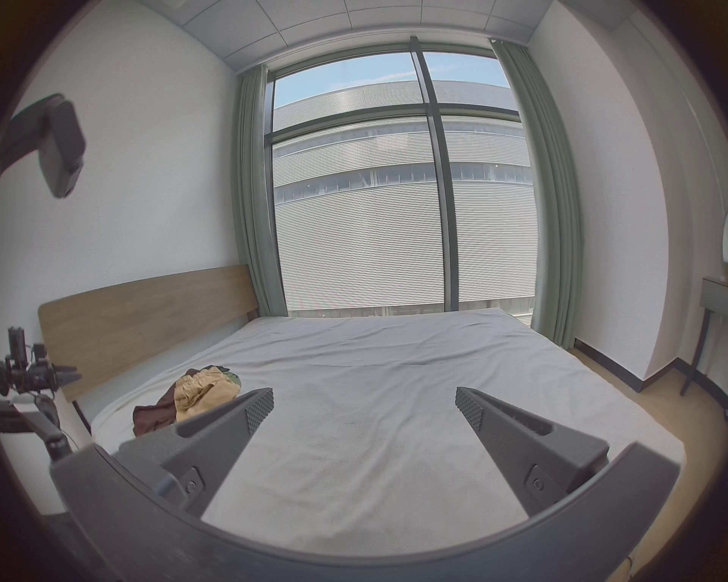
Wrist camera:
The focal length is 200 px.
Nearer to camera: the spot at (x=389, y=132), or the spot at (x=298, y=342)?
spot at (x=298, y=342)

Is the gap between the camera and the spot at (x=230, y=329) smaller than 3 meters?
Yes

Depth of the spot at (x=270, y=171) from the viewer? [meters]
1.49

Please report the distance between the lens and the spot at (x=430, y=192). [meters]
1.38

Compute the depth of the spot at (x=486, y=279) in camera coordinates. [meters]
1.33

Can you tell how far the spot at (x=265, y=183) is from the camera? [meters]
1.39

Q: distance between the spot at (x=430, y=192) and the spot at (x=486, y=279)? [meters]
0.78

